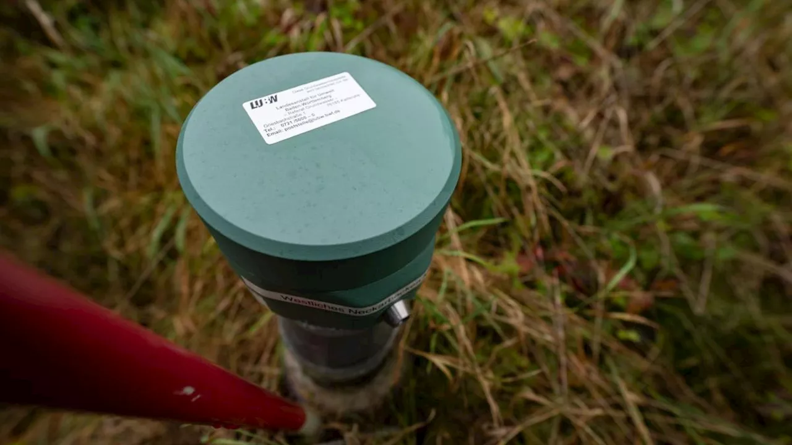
The range from the camera to the white label sticker at [334, 306] is 16 in.
